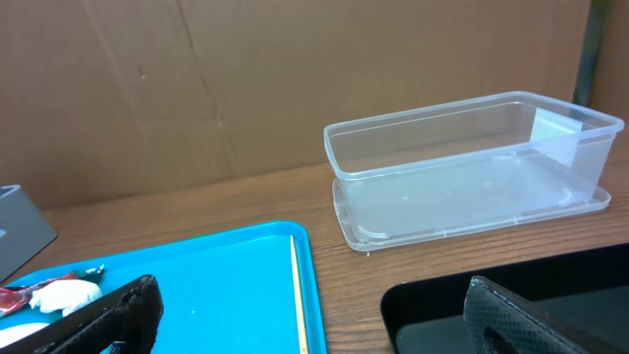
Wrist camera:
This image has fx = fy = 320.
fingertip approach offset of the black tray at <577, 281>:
14.3 centimeters
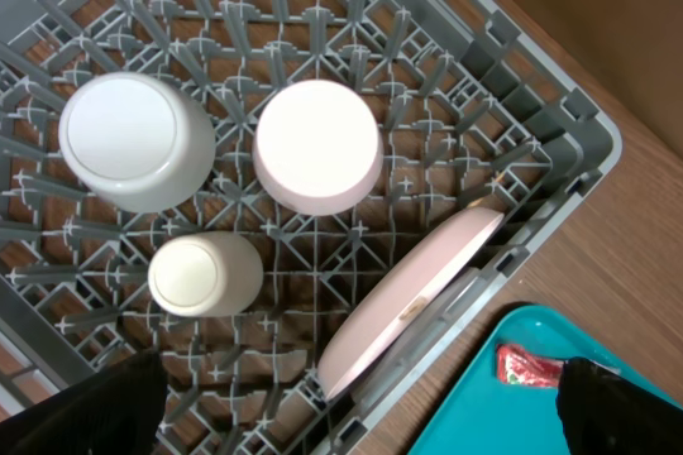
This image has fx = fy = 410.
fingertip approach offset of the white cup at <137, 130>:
24.4 centimeters
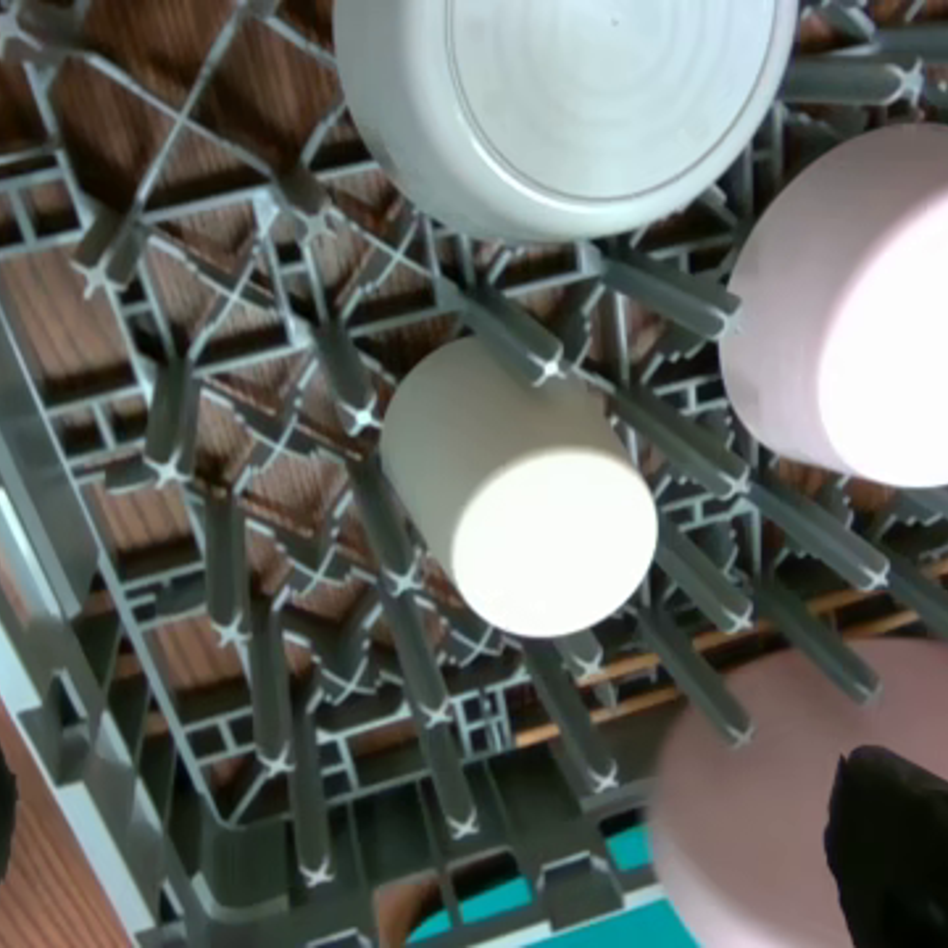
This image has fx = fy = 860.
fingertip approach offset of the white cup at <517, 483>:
12.3 centimeters
